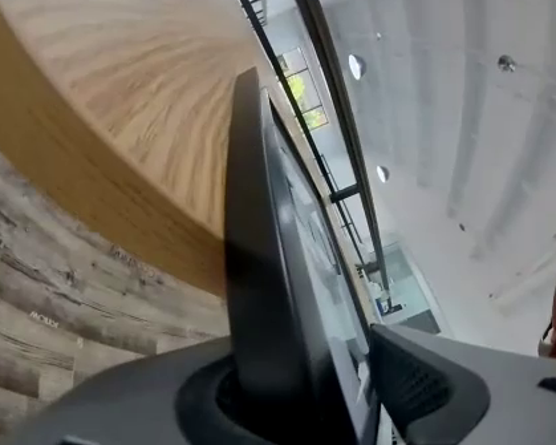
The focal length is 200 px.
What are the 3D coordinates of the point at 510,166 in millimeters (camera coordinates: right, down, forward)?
(3711, -1011, 1853)

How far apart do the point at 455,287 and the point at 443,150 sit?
397.7 cm

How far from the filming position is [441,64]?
2.499 m

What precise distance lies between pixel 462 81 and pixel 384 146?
14.004ft

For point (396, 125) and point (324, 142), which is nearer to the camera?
point (396, 125)

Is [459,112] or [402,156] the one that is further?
[402,156]

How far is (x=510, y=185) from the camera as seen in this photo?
1.969m

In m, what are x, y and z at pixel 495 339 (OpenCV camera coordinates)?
(5.512, 3.199, 2.810)

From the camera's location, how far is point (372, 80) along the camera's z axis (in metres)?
5.206

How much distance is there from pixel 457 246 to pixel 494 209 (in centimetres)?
207.7

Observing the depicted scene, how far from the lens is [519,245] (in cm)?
200.0

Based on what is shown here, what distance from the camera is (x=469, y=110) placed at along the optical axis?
2.385 meters

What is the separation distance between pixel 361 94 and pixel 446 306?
795.2 cm

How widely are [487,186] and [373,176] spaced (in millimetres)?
4816

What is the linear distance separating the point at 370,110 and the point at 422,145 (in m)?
2.716

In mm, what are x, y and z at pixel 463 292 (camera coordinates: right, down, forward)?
(5142, 2050, 3924)

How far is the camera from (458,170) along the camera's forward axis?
3.381 metres

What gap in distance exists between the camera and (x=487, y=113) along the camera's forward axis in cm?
197.0

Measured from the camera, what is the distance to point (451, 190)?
3.925m

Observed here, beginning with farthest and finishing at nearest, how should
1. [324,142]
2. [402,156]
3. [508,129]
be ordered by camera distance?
[324,142] > [402,156] > [508,129]

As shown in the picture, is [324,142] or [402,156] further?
[324,142]

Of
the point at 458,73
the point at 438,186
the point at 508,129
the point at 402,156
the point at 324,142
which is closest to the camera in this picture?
the point at 508,129

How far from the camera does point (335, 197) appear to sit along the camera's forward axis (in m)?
1.288
